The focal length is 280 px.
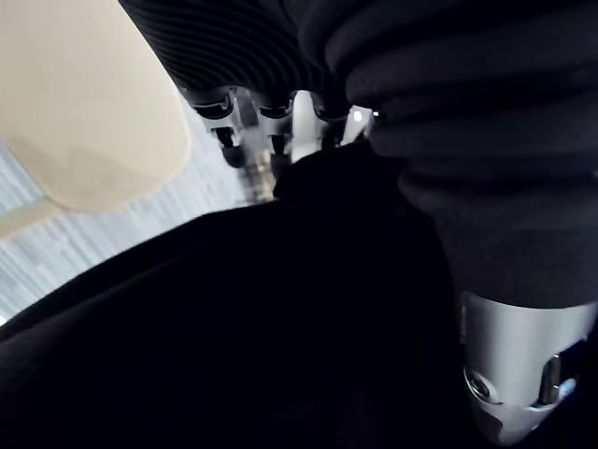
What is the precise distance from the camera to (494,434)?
0.260ft

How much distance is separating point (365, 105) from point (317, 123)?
9.1 centimetres

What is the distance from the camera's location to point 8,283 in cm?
79.9

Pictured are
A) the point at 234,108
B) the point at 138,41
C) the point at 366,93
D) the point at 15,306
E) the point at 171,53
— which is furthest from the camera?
the point at 15,306

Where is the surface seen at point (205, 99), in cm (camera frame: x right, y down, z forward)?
(-4.2, -5.5, 11.7)

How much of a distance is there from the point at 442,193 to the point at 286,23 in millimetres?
58

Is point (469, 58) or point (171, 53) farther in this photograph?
point (171, 53)

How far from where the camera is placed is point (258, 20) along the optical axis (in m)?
0.072

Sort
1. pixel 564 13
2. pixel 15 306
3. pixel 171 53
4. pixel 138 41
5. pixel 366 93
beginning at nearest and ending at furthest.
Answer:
pixel 564 13
pixel 366 93
pixel 171 53
pixel 138 41
pixel 15 306

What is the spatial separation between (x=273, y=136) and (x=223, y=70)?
0.063 metres

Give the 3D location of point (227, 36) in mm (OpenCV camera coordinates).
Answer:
(-22, -55, 79)

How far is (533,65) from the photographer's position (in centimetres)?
4.2

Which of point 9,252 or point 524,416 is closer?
point 524,416

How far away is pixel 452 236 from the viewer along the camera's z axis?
0.066 metres

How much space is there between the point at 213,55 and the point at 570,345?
122 millimetres

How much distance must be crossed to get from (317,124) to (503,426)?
0.145 m

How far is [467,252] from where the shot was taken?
0.214ft

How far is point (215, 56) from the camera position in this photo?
0.088 meters

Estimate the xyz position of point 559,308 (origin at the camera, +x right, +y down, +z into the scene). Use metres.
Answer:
(0.052, 0.016, 0.058)

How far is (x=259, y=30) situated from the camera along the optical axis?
2.97 inches

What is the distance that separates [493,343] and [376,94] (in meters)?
0.066

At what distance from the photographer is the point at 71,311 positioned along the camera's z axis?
95 millimetres

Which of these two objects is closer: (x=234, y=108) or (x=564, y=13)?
(x=564, y=13)
